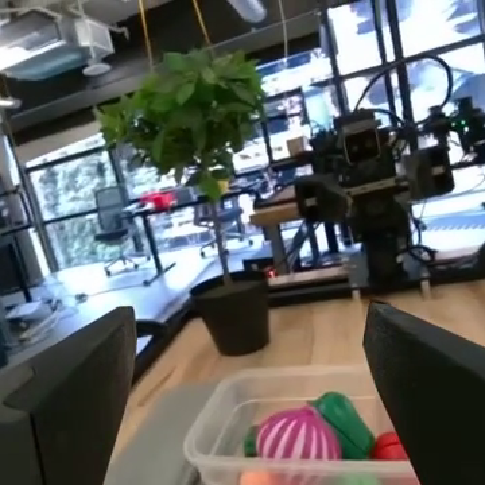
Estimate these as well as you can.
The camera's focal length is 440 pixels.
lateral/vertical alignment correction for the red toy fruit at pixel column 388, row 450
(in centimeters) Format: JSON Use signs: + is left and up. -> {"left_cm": -12.3, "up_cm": -19.3}
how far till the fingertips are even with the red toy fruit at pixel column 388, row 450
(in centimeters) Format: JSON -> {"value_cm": 15.2}
